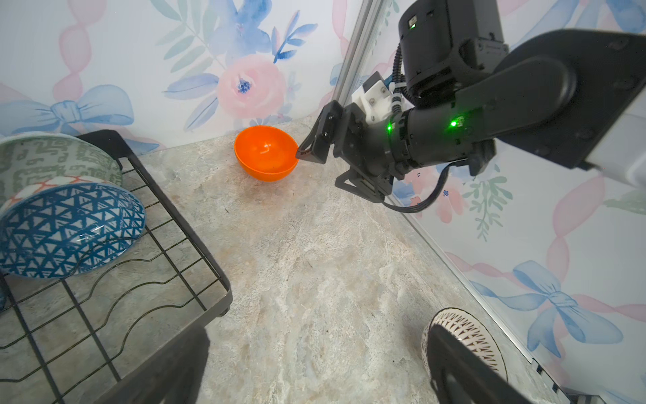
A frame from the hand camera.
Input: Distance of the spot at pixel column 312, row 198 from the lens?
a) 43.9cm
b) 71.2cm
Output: a
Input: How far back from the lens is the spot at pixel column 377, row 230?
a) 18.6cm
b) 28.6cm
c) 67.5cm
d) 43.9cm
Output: d
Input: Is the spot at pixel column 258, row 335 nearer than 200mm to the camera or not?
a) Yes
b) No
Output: b
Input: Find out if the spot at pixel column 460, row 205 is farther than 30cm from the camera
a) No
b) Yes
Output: b
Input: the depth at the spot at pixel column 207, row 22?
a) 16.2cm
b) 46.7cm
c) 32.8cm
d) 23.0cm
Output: c
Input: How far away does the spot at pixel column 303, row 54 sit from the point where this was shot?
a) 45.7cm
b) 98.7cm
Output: a
